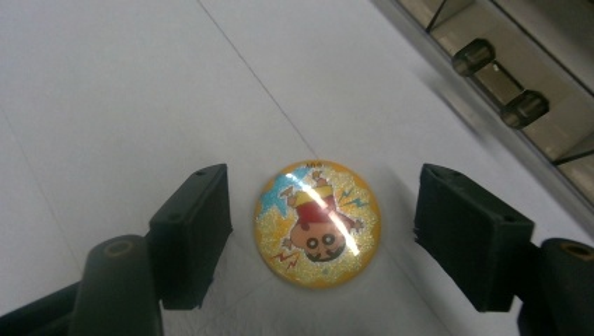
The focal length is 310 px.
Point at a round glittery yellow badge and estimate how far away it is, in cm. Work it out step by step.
Position in the image: (318, 223)
Endpoints: (318, 161), (318, 287)
Span in the image = 287 - 161 = 126 px
Physical span ≈ 4.3 cm
Distance = focal length * physical span / span in the image = 310 * 4.3 / 126 = 10.6 cm
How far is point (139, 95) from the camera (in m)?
0.124
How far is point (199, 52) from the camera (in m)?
0.129
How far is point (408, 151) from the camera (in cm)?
11.7
